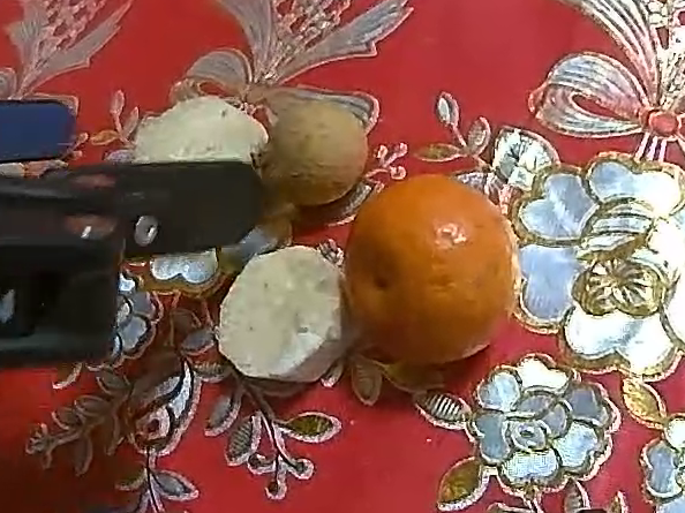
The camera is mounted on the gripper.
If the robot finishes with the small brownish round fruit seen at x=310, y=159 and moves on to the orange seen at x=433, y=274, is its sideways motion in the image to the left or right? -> Right.
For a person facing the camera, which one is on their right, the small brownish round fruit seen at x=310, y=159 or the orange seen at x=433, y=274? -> The small brownish round fruit.
